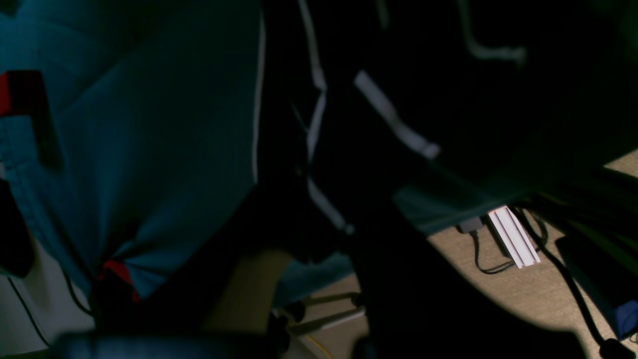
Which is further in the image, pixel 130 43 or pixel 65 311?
pixel 65 311

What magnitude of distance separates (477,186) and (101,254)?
0.954 feet

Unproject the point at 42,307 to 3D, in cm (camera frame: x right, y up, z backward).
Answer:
(-31.2, -13.8, -29.2)

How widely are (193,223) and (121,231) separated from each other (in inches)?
2.95

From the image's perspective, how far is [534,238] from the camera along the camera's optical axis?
2.442ft

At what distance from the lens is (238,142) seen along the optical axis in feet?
0.56

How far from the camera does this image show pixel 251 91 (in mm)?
159

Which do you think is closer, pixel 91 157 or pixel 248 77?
pixel 248 77

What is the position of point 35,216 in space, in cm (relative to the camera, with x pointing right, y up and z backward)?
(-24.8, -2.9, -22.8)

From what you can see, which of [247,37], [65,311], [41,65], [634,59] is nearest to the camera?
[634,59]

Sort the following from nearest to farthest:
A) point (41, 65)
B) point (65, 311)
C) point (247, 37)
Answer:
point (247, 37) < point (41, 65) < point (65, 311)

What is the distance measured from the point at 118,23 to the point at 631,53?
275 mm

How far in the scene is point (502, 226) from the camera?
0.76 m

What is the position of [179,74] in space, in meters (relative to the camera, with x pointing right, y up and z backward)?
(-0.092, 0.069, -0.171)

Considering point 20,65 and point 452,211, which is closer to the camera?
point 452,211

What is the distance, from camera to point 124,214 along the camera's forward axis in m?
0.21

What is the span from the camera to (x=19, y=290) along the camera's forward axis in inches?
11.94

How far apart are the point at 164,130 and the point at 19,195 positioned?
0.554ft

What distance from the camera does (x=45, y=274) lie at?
0.27m

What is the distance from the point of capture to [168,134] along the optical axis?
185 millimetres

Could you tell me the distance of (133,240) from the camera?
217mm

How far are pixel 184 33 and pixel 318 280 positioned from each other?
0.18 metres

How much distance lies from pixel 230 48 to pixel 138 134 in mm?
97
